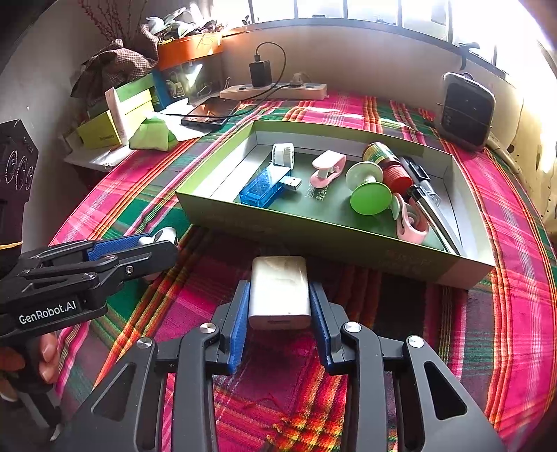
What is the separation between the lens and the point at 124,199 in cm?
22.1

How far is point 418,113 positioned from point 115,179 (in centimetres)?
61.5

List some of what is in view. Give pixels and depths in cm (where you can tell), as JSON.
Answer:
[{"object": "white reel", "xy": [282, 155], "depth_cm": 19.1}, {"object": "flat silver-white rectangular power bank", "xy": [279, 292], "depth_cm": 10.7}, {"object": "shallow green cardboard box", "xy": [312, 236], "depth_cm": 12.7}, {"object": "blue translucent USB stick", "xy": [266, 187], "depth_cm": 17.2}, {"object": "pink clip", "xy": [327, 168], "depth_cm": 16.8}, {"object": "bench", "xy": [505, 312]}]

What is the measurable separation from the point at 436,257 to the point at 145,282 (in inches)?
7.97

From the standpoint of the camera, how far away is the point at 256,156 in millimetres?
234

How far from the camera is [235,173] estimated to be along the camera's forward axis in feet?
0.704

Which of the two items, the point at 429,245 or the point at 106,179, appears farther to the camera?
the point at 106,179

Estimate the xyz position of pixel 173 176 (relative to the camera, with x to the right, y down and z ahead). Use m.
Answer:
(-0.127, -0.069, 0.234)

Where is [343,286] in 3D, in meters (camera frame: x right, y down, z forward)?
(0.042, 0.034, 0.130)

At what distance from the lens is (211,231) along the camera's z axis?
16.9cm

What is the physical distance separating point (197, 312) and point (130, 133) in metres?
0.461

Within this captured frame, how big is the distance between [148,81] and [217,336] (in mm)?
637

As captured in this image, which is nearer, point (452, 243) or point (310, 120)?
point (452, 243)

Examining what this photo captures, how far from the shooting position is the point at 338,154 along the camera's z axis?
7.34 inches

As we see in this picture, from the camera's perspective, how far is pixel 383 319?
11.2 centimetres

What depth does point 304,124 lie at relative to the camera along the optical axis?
214 millimetres

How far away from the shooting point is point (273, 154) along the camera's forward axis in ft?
0.637

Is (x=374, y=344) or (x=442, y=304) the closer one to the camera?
(x=374, y=344)
